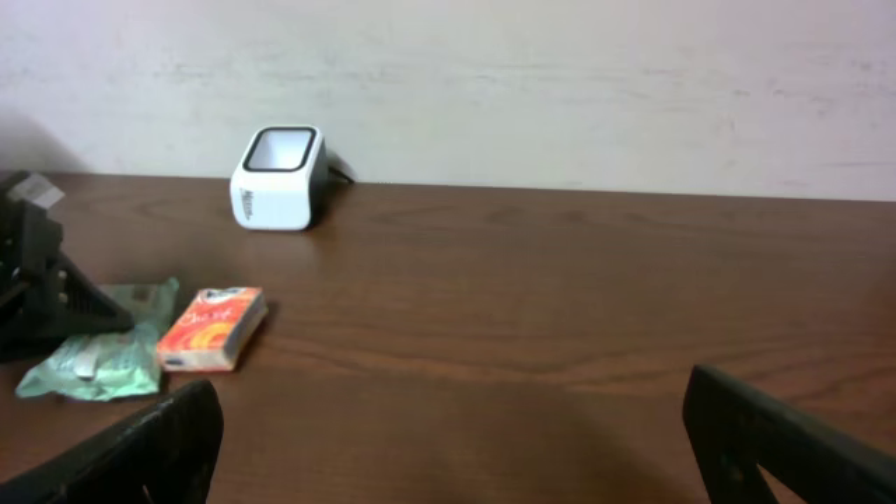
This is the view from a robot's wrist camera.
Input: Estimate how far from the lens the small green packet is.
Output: 11.9 inches
